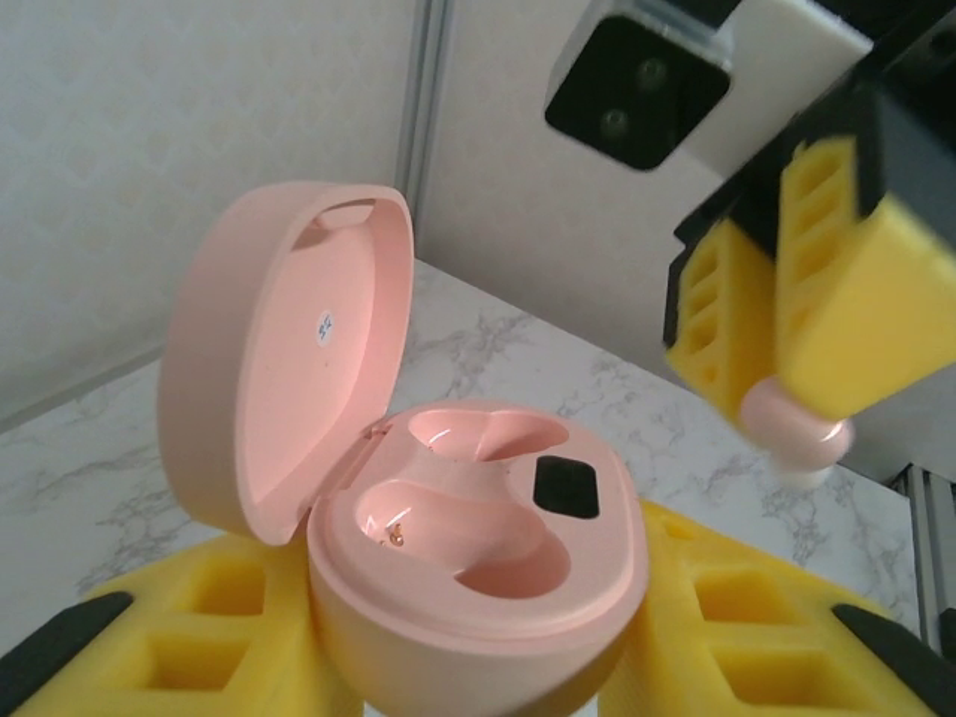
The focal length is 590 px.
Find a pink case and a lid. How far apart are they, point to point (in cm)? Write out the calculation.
Pink case: pixel (478, 553), depth ≈ 7.0 cm
Lid: pixel (284, 359), depth ≈ 7.1 cm
Offset in the image plane ≈ 3.3 cm
Depth offset = 7.1 - 7.0 = 0.1 cm
Straight-line distance = sqrt(offset in the image plane^2 + depth offset^2) = sqrt(3.3^2 + 0.1^2) = 3.3 cm
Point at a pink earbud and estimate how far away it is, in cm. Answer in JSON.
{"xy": [799, 433], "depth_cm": 11.7}
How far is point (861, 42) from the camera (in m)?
0.152
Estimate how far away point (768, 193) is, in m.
0.166
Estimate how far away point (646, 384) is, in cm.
70.3
